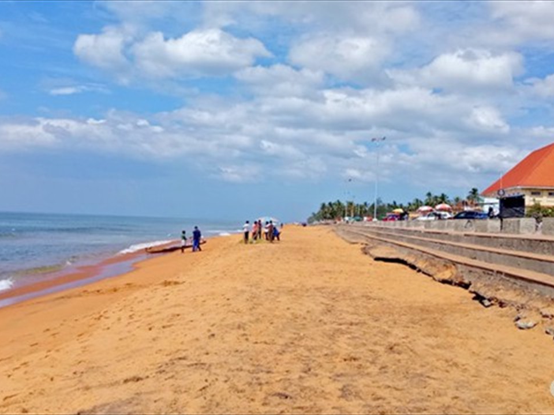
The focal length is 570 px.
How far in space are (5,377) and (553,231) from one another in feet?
31.8

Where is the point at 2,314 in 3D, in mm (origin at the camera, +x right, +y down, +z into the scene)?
(-6552, 2559, 14005)

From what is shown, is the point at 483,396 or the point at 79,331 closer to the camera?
the point at 483,396

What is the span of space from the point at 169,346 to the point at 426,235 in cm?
1400

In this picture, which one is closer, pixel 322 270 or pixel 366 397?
pixel 366 397

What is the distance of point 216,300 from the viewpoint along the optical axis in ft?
31.1

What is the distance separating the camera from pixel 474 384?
492cm

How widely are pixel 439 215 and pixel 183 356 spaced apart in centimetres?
3777

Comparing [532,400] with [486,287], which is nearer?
[532,400]

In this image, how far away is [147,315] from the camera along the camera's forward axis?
9.14 meters

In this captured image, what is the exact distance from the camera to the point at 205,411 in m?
4.38

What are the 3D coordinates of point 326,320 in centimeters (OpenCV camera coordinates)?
(68, 154, 771)

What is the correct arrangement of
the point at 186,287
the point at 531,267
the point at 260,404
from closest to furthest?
the point at 260,404 < the point at 531,267 < the point at 186,287

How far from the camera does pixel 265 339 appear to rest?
6.53m

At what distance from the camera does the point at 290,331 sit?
6944mm

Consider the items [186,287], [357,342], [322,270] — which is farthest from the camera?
[322,270]

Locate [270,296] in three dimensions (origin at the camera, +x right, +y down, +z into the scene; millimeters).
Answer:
(-99, 1515, 9680)

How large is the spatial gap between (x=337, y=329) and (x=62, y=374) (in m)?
3.16

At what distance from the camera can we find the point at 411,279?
12.7m

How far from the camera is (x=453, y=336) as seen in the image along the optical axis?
6874mm

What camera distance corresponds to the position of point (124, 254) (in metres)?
35.4

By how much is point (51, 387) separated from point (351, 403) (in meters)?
3.01

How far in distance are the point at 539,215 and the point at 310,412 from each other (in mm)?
19620
